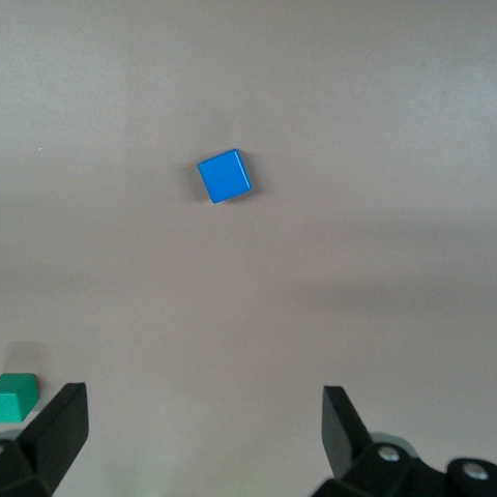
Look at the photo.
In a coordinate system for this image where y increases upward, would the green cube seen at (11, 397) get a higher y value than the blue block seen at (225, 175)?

No

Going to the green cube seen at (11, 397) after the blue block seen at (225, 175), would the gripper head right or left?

Left

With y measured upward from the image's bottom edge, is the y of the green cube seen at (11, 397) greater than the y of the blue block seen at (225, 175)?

No

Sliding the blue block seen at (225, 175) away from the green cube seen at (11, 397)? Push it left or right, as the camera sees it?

Right

